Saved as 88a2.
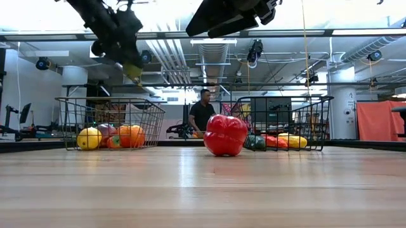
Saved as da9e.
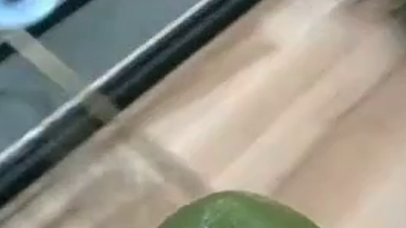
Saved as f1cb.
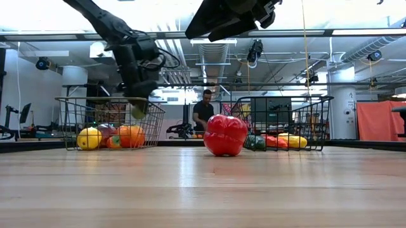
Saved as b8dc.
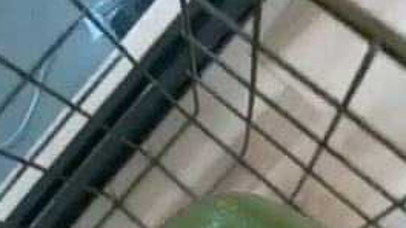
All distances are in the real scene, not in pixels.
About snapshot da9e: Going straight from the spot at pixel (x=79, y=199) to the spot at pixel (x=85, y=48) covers 1.420 m.
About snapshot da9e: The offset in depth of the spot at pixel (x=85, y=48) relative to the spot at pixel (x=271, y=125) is 1.333 m.
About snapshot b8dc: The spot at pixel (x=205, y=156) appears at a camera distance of 0.225 m.
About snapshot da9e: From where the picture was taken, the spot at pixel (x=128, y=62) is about 0.407 m away.
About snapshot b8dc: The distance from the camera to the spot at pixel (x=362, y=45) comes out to 0.224 m.
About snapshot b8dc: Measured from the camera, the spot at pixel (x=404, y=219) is 0.204 m away.
